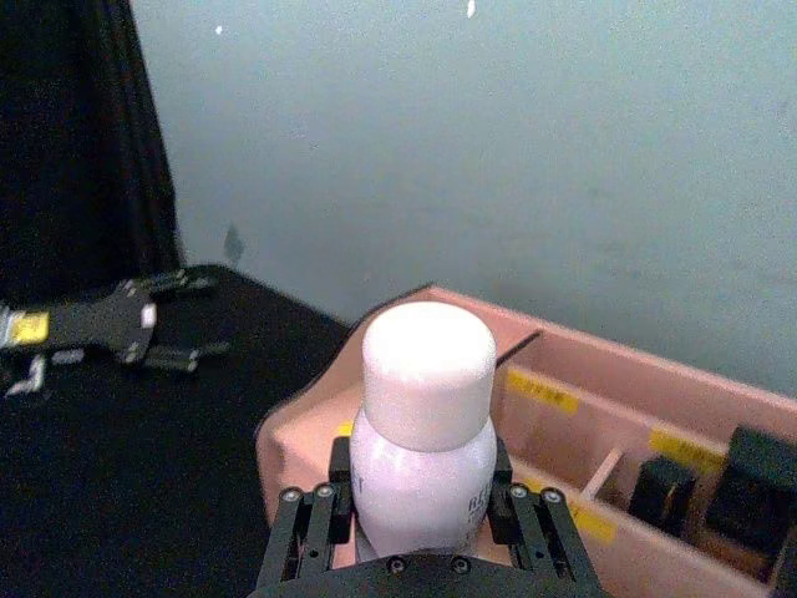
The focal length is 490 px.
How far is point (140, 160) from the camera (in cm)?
91.2
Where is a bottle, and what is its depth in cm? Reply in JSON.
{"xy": [425, 432], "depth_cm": 11.3}
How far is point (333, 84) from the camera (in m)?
0.562
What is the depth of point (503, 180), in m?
0.443
